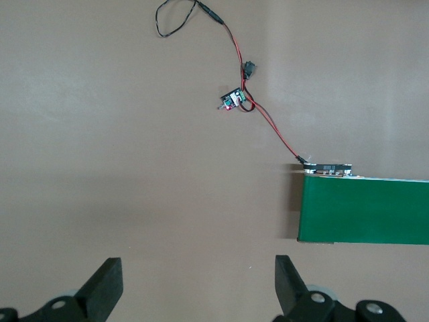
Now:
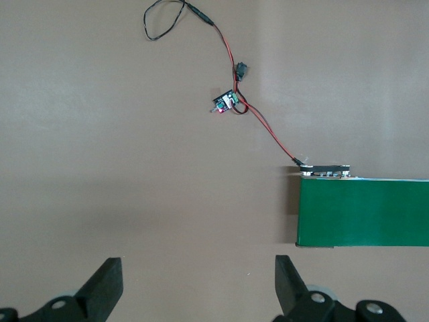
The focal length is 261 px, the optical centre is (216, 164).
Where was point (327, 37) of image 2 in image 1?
[333, 39]
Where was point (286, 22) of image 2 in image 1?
[294, 23]
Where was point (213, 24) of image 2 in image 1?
[223, 23]
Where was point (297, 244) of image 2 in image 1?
[298, 239]
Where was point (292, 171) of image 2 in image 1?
[295, 168]
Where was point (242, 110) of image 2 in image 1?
[249, 108]
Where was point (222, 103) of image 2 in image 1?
[229, 101]
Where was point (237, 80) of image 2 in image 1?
[245, 79]
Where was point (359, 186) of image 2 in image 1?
[360, 185]
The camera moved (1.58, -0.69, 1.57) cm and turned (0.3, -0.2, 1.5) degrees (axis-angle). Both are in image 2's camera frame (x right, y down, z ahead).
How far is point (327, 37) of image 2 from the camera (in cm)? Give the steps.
Same point in image 1: (333, 39)
Lens distortion: small
With the camera's turn undone = (333, 39) rotated by (-0.3, 0.2, -1.5) degrees = (331, 37)
Shift in x = 331 − 327 = 4 px, too small to triangulate
Depth ≈ 58.4 cm
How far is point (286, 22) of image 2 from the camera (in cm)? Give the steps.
Same point in image 1: (294, 23)
Lens distortion: small
With the camera's turn undone = (294, 23) rotated by (-0.3, 0.2, -1.5) degrees = (291, 23)
Shift in x = 291 − 286 = 5 px, too small to triangulate
Depth ≈ 57.6 cm
